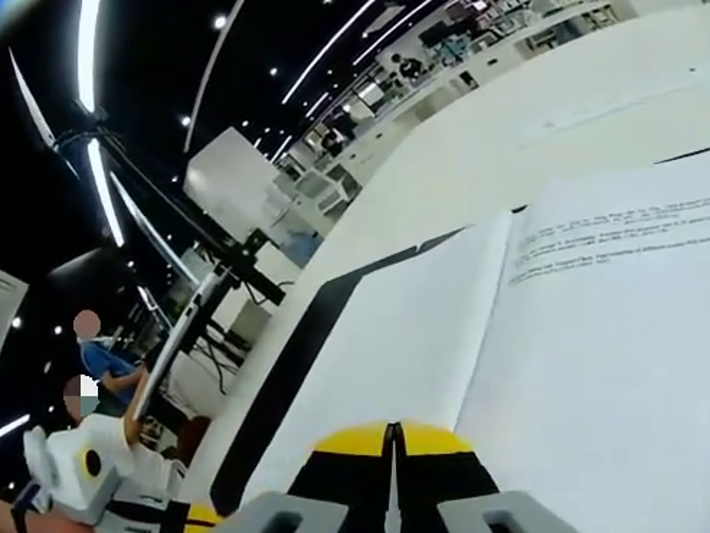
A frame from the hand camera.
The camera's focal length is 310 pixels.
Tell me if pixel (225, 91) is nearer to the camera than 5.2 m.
Yes
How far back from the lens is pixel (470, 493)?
Approximately 0.06 m
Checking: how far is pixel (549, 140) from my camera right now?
Approximately 0.24 m
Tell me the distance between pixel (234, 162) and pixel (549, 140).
Approximately 4.77 m
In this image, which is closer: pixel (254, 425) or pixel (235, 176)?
Pixel (254, 425)
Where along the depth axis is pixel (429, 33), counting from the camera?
Approximately 4.08 m
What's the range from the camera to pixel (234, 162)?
Approximately 4.26 m
